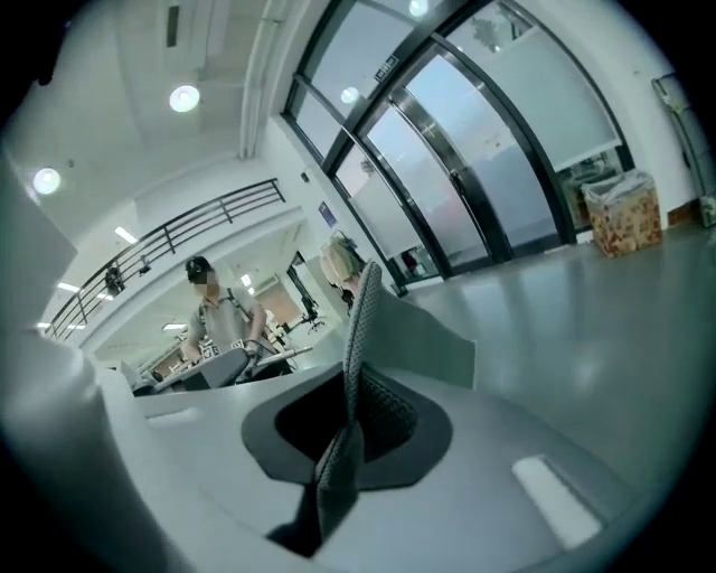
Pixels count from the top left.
- Could you figure out which of pixel (495, 249) and pixel (388, 279) is farther away?
= pixel (388, 279)
- Give the 3D distance separating pixel (509, 214) and pixel (495, 249). Measure in metres. Leave out the unit.
= 0.42
- Camera distance of pixel (386, 189), in metres? Leave out the unit.
= 2.14
